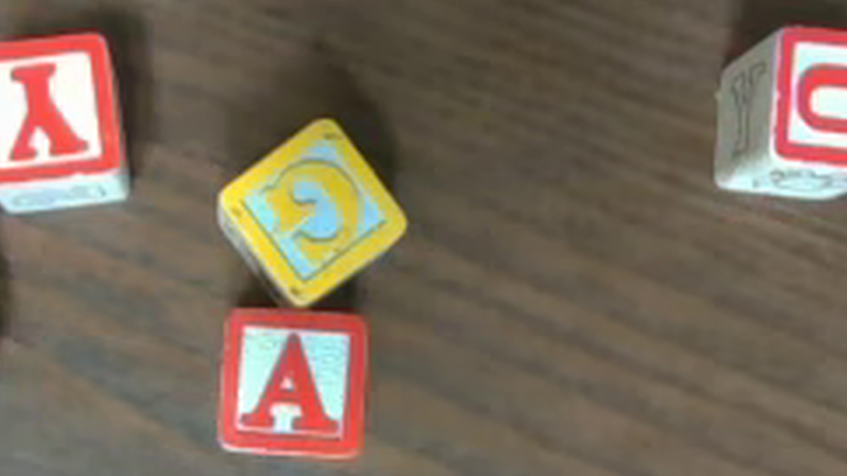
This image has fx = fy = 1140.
Operator: What width must the gripper clear to close on the yellow-topped cube seen at (309, 211)?
(1) 0.21m
(2) 0.11m
(3) 0.03m
(4) 0.06m
Robot: 3
